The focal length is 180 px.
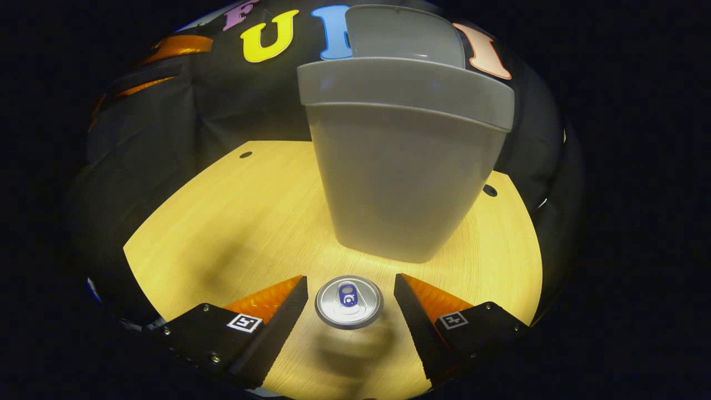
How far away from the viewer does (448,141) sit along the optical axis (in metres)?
0.11

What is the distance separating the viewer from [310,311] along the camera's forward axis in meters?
0.21

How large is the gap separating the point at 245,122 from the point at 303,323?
80.6 centimetres

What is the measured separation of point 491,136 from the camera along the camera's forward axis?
0.313ft

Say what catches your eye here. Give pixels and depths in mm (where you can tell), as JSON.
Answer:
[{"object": "open bin", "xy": [406, 161], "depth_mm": 139}, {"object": "pop can", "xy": [348, 301]}]

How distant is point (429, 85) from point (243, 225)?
39.8 centimetres

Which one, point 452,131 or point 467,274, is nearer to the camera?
point 452,131

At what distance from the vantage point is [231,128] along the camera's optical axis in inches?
23.31

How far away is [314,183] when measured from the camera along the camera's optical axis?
1.407 feet

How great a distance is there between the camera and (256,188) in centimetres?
41.9

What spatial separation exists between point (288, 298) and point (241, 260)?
0.756ft

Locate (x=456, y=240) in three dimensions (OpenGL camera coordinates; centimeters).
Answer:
(19.7, -7.9, -29.3)

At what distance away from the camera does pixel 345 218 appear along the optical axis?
9.07 inches

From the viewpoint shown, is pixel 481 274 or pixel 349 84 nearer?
pixel 349 84

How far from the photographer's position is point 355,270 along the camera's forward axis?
0.26m

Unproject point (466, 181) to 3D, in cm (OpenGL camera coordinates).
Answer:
(10.1, 2.3, -13.5)

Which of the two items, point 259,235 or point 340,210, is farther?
point 259,235

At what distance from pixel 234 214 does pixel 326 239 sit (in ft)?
0.78
